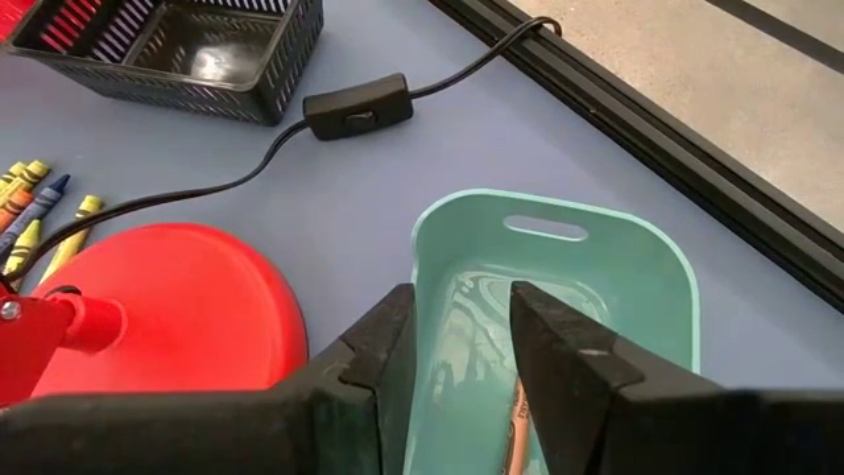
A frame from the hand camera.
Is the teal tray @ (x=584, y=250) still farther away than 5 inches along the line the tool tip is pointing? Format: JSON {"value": false}
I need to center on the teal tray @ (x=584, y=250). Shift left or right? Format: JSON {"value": "right"}
